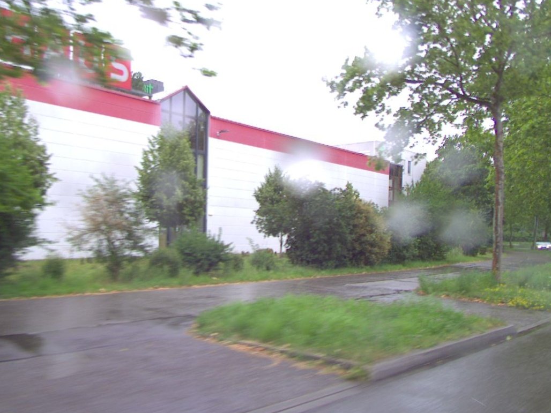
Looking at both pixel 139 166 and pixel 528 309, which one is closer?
pixel 528 309

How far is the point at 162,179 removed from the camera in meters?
25.0

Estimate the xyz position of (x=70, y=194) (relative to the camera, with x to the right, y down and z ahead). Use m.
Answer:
(-10.56, -0.62, 26.55)

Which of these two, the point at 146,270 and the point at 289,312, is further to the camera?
the point at 146,270

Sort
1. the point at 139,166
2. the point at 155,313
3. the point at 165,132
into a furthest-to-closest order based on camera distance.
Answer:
the point at 139,166 > the point at 165,132 > the point at 155,313

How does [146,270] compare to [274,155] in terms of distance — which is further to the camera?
[274,155]

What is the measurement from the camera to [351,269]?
69.4 feet

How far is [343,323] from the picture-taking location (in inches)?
295

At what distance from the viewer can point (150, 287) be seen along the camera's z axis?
13.4 metres

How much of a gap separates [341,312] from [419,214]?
70.7 ft

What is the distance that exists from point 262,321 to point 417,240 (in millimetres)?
20046

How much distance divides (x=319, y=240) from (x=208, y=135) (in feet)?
53.3

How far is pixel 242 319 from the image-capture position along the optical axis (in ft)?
26.2

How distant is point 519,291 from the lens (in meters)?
14.2

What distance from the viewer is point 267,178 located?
32.6 meters

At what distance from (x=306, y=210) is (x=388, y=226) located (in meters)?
3.76

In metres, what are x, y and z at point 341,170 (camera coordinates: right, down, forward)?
(5.81, -3.06, 48.70)

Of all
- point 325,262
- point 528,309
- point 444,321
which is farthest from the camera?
point 325,262

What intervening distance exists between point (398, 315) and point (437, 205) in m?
23.8

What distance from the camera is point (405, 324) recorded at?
320 inches

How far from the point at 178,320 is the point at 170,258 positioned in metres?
6.77

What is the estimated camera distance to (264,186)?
31771mm

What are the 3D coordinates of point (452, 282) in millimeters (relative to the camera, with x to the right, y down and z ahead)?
(4990, 2100, 15722)
